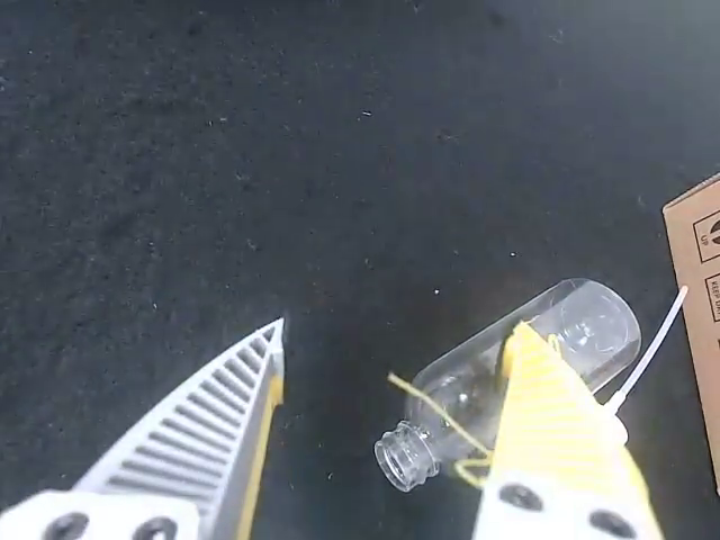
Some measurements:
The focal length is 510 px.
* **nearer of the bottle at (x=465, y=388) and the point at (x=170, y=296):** The bottle at (x=465, y=388).
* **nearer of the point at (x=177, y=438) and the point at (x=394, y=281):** The point at (x=177, y=438).
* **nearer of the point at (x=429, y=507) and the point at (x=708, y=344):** The point at (x=429, y=507).
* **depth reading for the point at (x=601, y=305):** 18.0 cm.
